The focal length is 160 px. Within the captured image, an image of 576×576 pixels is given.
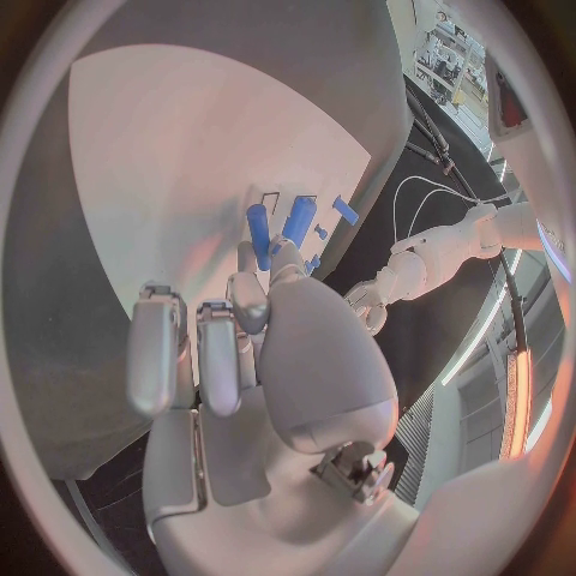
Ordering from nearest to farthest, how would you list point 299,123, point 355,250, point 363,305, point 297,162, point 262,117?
point 262,117 → point 299,123 → point 297,162 → point 363,305 → point 355,250

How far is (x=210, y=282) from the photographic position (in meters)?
0.148

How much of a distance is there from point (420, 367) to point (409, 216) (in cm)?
79.8

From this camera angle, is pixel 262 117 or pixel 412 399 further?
pixel 412 399

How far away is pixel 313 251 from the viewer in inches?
12.75

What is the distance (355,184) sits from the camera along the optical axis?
278mm

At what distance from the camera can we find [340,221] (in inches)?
14.39

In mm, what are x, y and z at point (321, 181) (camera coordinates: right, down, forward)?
(49, -107, 185)

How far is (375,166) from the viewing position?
311mm

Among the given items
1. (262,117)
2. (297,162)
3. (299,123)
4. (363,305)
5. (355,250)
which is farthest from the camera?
(355,250)

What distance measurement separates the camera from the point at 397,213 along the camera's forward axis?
1.934 ft

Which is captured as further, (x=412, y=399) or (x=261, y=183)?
(x=412, y=399)

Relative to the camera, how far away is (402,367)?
2.792 ft

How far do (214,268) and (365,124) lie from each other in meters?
0.255

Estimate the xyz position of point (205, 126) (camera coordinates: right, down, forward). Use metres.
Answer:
(-0.041, -0.069, 0.065)

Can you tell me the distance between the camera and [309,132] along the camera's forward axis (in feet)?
0.392

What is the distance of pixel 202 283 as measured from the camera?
139mm

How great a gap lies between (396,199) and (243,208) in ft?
2.461

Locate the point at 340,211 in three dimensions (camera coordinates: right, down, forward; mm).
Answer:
(92, -96, 237)

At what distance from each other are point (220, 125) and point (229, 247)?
8.4cm

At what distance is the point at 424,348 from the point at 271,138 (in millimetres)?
1198

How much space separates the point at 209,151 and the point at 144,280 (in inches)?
3.15

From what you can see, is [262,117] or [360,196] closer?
[262,117]
